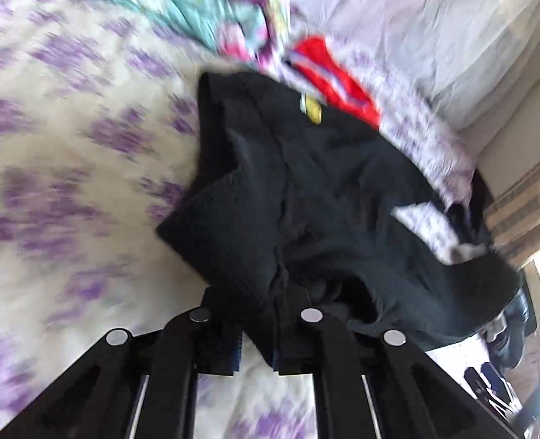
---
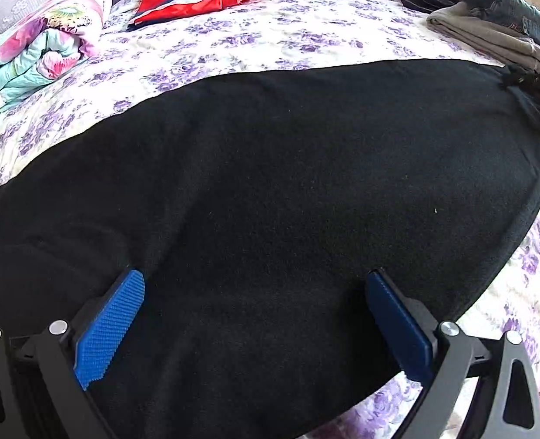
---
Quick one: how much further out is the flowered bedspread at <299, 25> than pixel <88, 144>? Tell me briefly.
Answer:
Approximately 15.8 centimetres.
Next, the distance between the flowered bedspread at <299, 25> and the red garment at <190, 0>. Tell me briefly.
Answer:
Close to 25.7 centimetres.
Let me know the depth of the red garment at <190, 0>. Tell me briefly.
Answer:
36.5 centimetres, roughly.
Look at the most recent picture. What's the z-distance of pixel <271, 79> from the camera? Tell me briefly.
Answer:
I'd estimate 18.3 centimetres.
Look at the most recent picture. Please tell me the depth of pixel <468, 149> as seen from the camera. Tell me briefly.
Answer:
Approximately 14.2 centimetres.
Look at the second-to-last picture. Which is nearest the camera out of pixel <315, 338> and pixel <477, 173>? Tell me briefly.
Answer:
I'd say pixel <315, 338>.
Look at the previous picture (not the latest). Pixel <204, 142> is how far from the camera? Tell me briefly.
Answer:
20.8 centimetres from the camera.
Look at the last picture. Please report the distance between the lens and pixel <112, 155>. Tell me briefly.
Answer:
Roughly 13.1 centimetres.
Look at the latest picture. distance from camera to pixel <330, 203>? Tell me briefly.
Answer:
Maybe 12.3 centimetres.
